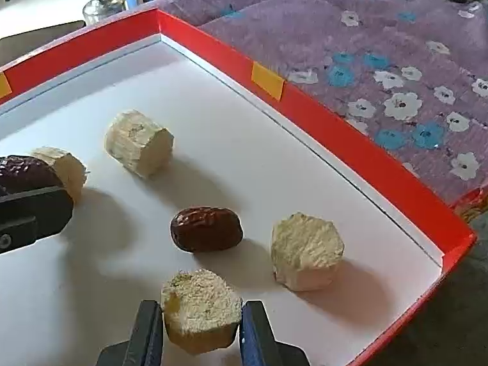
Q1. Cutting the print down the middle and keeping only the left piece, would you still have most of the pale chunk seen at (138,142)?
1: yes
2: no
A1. 1

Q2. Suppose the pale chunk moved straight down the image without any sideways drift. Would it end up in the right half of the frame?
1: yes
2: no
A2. 2

